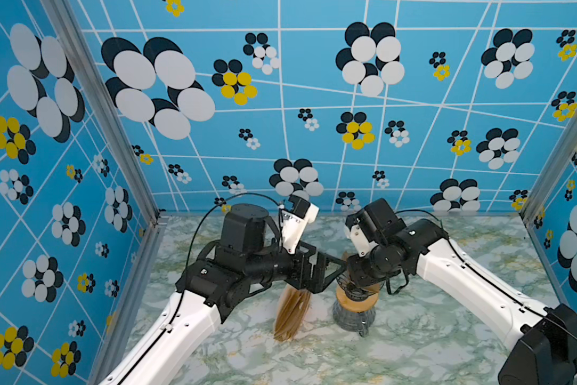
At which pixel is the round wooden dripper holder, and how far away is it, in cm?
(357, 306), 90.1 cm
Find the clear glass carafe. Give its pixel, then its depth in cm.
(360, 322), 90.1 cm
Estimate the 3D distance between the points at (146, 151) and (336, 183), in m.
0.550
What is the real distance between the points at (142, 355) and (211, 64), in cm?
72.0
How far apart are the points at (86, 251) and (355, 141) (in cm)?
73.3
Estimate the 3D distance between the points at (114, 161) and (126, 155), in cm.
3.4
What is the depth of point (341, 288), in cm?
85.4
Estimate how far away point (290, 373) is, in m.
0.913
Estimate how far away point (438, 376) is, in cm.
90.5
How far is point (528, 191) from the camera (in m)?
1.198
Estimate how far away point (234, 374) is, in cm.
91.1
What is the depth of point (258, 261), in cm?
61.2
